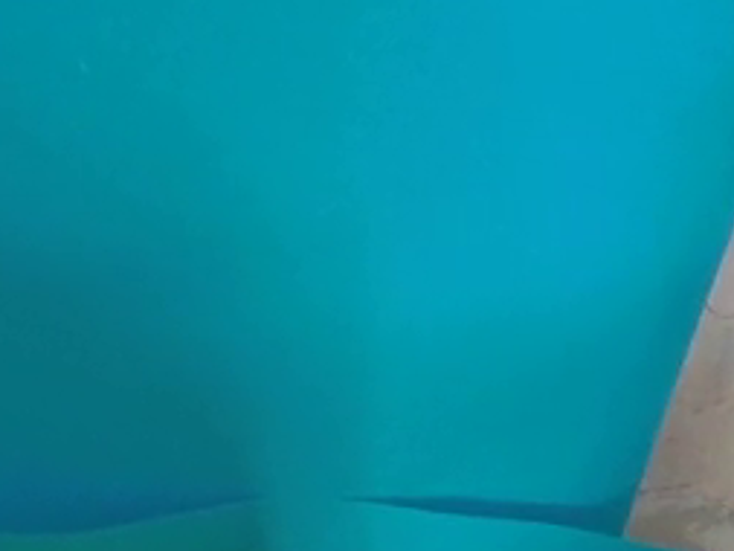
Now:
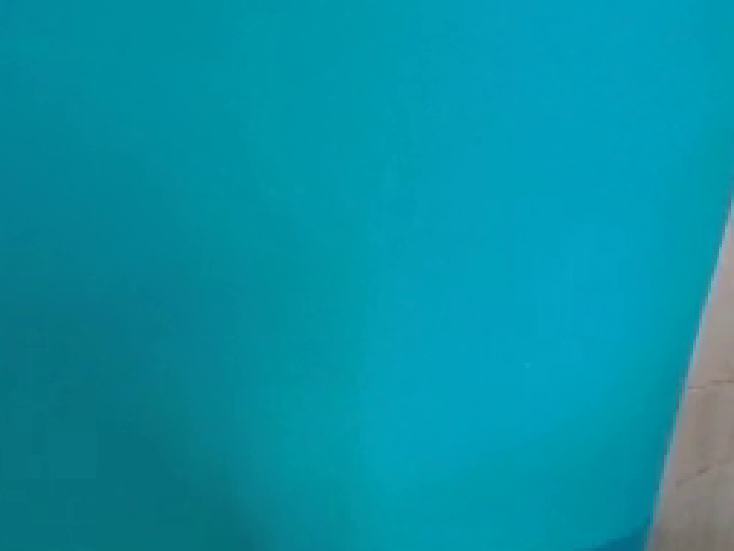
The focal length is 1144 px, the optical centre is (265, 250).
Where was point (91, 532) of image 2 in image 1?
[192, 359]
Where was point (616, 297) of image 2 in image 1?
[667, 212]
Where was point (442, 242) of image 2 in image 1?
[529, 125]
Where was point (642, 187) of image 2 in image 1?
[702, 106]
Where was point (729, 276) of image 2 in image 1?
out of view
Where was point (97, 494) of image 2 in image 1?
[202, 321]
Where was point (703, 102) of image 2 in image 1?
out of view
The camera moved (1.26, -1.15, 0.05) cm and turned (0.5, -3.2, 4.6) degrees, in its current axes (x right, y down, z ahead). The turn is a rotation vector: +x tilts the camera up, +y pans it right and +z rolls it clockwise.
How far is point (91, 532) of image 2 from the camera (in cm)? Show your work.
In image 1: (192, 359)
Lens distortion: small
Corrected for the turn = (192, 359) rotated by (-0.5, 3.2, -4.6) degrees = (265, 372)
Disparity in x = 265 - 91 = 174 px
Pixels from centre = 265 - 265 = 0 px
Depth = (focal length × move right - pixels from centre × move ahead) / disparity = (1144 × 1.26 - 0 × 0.05) / 174 = (1441.44 - 0) / 174 = 1441.44 / 174 = 8.3 cm
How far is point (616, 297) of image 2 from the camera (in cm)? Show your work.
In image 1: (667, 212)
Lens distortion: small
Corrected for the turn = (667, 212) rotated by (-0.5, 3.2, -4.6) degrees = (736, 186)
Disparity in x = 736 - 616 = 120 px
Pixels from centre = 736 - 265 = 471 px
Depth = (focal length × move right - pixels from centre × move ahead) / disparity = (1144 × 1.26 - 471 × 0.05) / 120 = (1441.44 - 23.55) / 120 = 1417.89 / 120 = 11.8 cm
